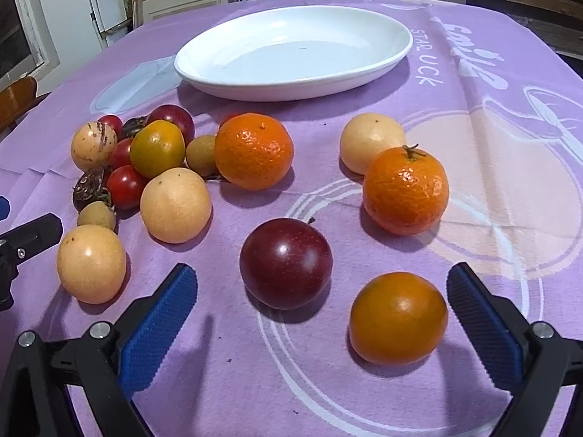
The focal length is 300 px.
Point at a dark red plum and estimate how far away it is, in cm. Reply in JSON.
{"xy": [285, 263], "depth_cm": 11.7}
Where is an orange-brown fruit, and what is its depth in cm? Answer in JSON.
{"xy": [398, 318], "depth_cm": 9.8}
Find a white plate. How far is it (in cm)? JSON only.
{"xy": [294, 59], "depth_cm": 31.4}
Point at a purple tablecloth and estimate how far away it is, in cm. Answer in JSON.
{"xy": [499, 163], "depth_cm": 19.3}
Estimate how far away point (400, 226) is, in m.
0.15
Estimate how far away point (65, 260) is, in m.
0.11
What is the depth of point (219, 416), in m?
0.10
